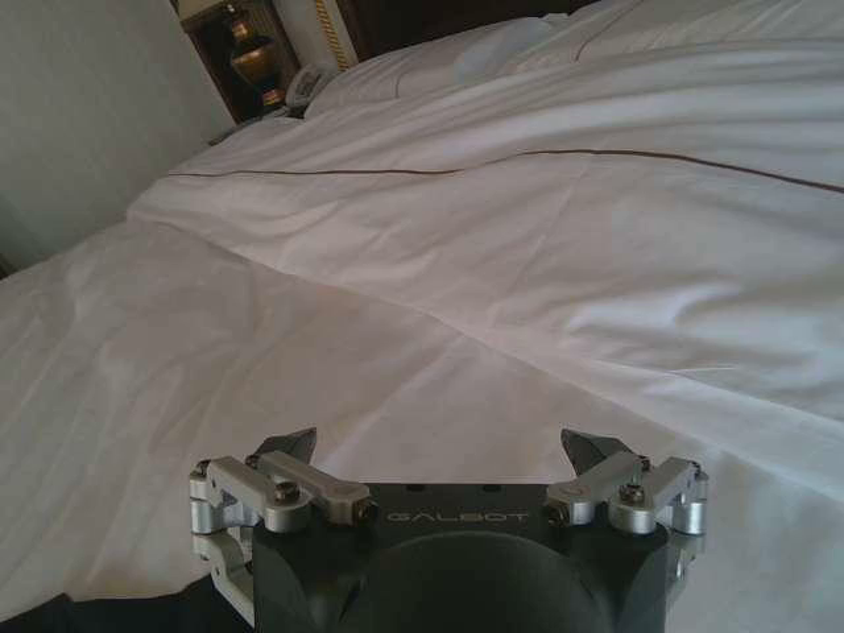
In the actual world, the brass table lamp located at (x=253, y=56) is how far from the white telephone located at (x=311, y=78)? 32.3 cm
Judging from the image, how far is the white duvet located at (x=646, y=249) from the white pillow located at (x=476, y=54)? 106.2 cm
